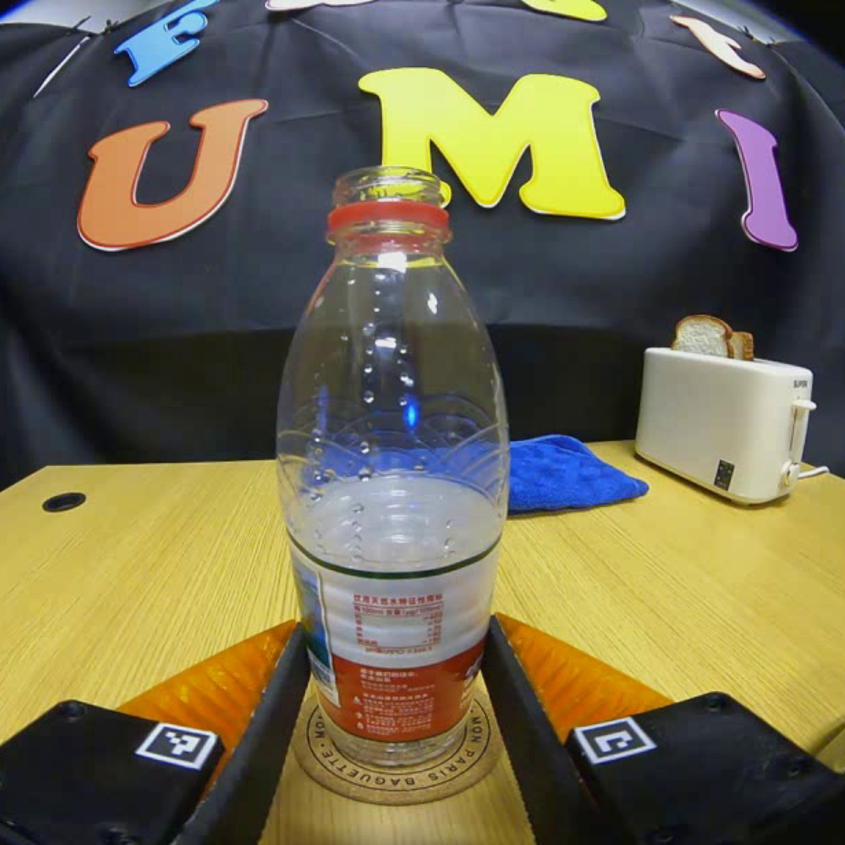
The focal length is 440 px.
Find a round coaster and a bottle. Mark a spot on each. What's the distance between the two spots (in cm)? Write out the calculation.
Round coaster: at (430, 781), depth ≈ 11.6 cm
Bottle: at (393, 462), depth ≈ 9.6 cm
Gap in the image plane ≈ 13.5 cm
Depth gap = 11.6 − 9.6 = 2.0 cm
Total distance = √(gap in the image plane² + depth gap²) = √(13.5² + 2.0²) = 13.6 cm
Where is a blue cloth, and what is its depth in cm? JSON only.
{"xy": [558, 478], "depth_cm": 37.1}
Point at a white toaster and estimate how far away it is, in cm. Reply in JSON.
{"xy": [728, 407], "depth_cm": 31.8}
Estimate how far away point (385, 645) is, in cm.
10.5
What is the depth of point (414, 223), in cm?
9.5
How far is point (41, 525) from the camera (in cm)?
30.5
